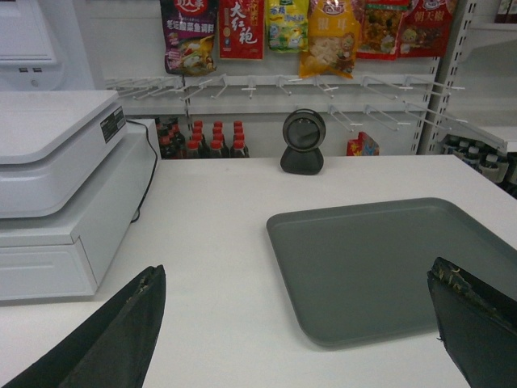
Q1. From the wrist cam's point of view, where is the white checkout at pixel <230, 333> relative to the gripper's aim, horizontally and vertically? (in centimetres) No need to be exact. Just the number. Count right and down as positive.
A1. (-5, +24)

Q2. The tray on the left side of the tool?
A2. No.

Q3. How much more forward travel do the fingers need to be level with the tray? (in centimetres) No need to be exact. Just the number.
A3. 28

